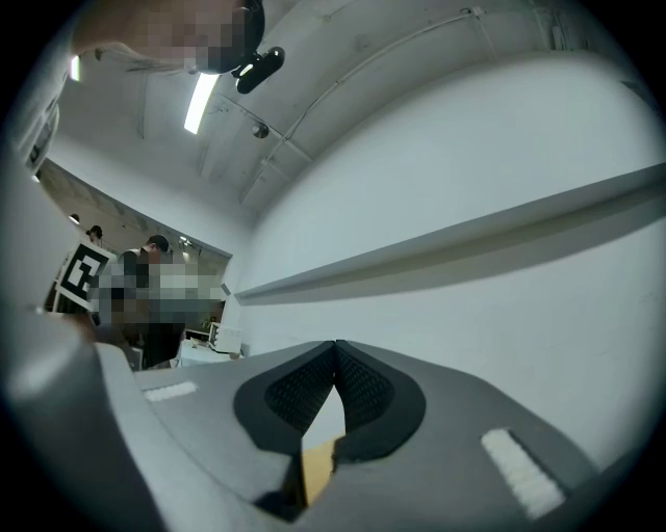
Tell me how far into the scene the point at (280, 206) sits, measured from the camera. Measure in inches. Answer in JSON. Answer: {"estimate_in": 75.3}
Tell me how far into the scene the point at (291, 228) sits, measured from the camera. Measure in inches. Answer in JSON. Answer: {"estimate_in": 52.7}
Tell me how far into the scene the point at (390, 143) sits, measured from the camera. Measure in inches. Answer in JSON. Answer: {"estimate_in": 32.4}
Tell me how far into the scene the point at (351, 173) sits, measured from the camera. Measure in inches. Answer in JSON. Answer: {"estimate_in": 39.5}
